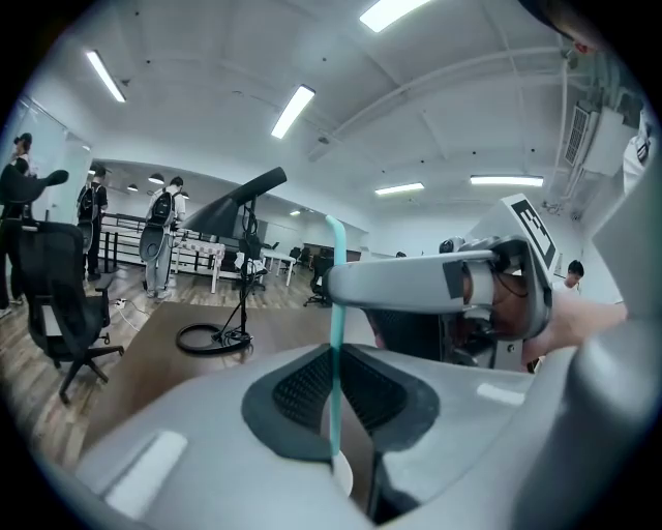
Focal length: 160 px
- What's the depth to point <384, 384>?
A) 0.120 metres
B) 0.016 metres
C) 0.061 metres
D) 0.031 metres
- C)
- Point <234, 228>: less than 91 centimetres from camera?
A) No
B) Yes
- B)
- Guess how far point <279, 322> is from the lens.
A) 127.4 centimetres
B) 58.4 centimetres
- B)
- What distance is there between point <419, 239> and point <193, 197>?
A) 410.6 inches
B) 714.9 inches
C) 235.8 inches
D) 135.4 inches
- C)
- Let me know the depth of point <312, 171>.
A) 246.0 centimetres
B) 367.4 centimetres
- B)
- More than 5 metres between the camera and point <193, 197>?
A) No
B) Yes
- A)
